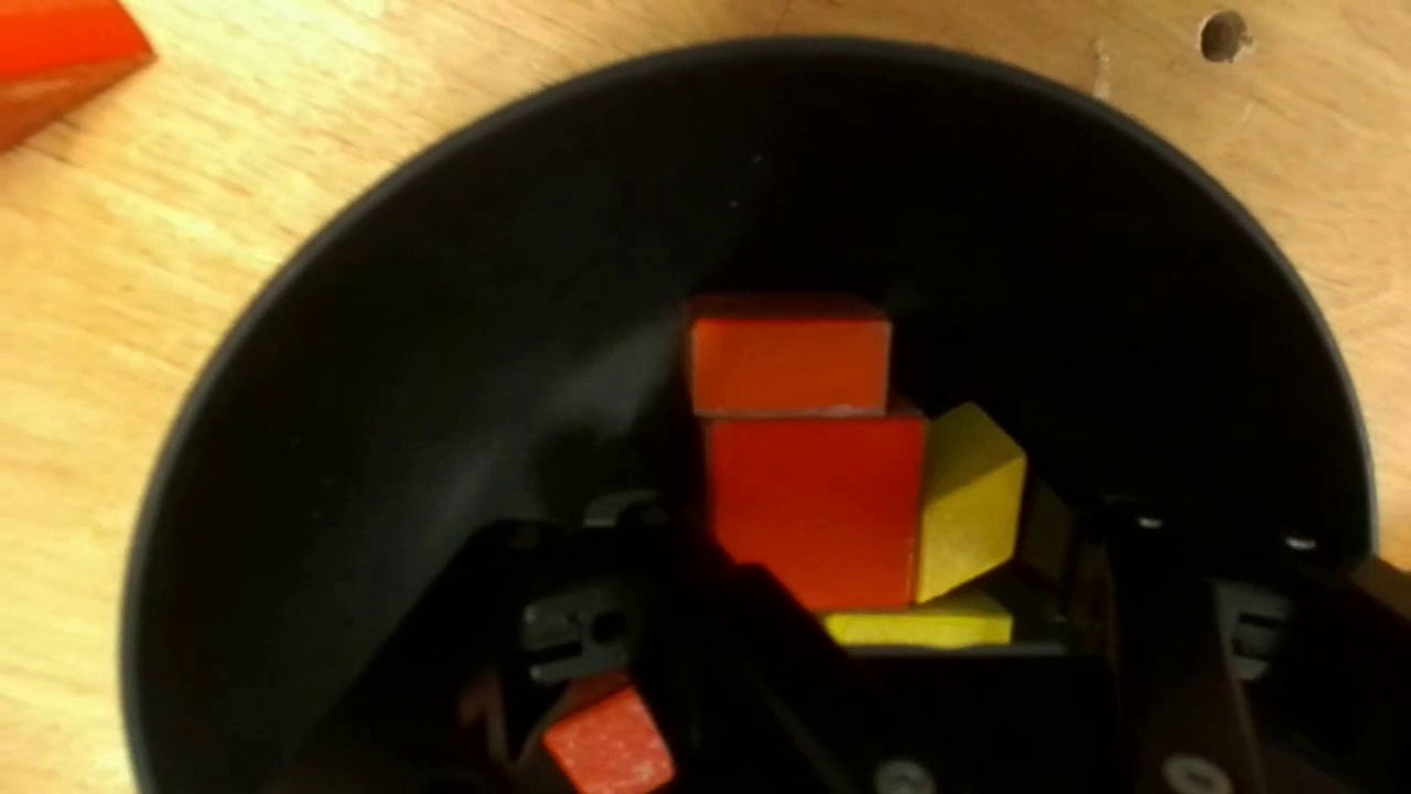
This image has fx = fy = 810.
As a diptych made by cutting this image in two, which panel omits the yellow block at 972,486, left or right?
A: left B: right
A
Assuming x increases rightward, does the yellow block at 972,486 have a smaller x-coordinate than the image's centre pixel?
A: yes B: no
B
